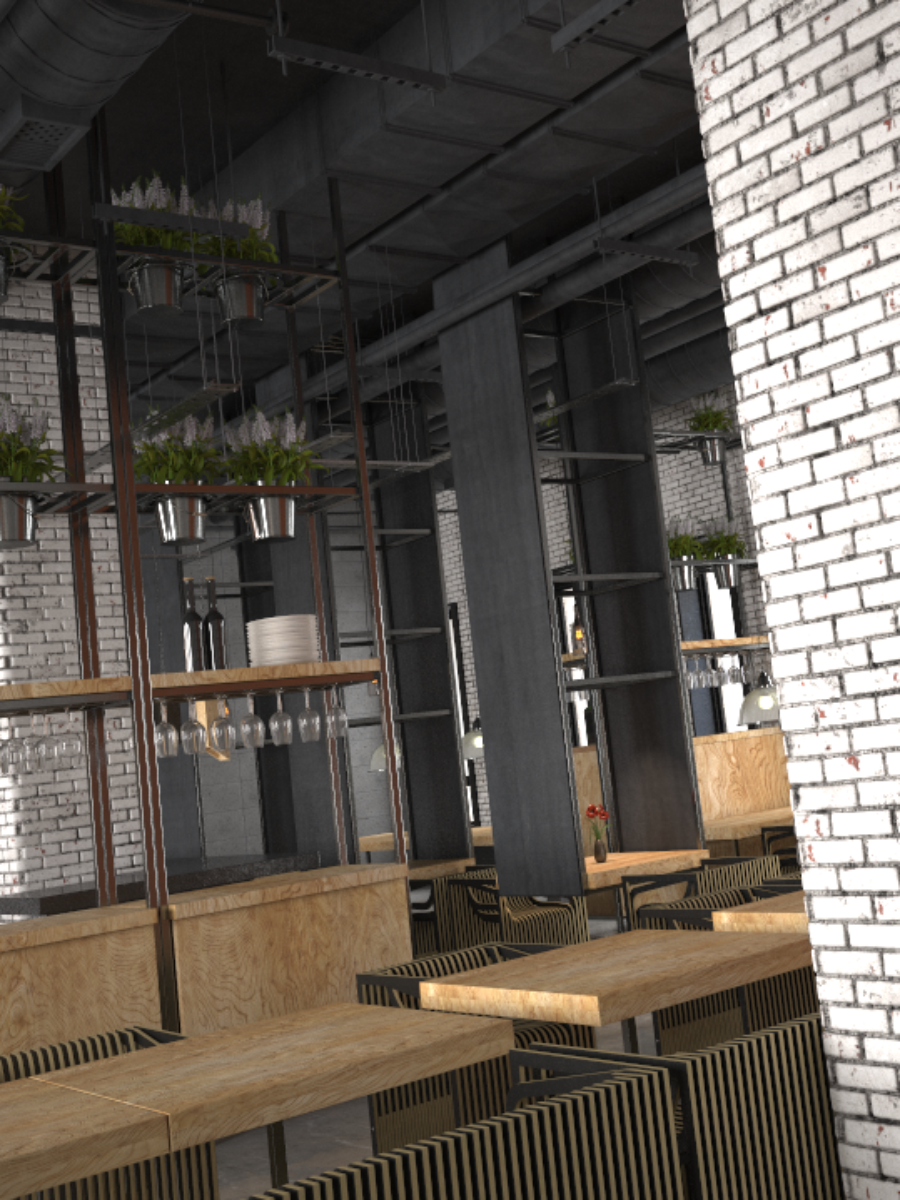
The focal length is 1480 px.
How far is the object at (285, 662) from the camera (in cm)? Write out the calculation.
Edges: (251, 662), (319, 661)
Physical span ≈ 33.4 cm
Span in pixels = √((319 − 251)² + (662 − 661)²) = 68 px
Depth = focal length × physical span / span in pixels = 1480 × 33.4 / 68 = 726.9 cm
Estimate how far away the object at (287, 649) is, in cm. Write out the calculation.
Edges: (247, 651), (319, 651)
Physical span ≈ 35.3 cm
Span in pixels = 319 − 247 = 72 px
Depth = focal length × physical span / span in pixels = 1480 × 35.3 / 72 = 725.6 cm
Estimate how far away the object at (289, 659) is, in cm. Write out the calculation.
Edges: (249, 662), (320, 654)
Physical span ≈ 34.6 cm
Span in pixels = √((320 − 249)² + (662 − 654)²) = 71 px
Depth = focal length × physical span / span in pixels = 1480 × 34.6 / 71 = 721.2 cm
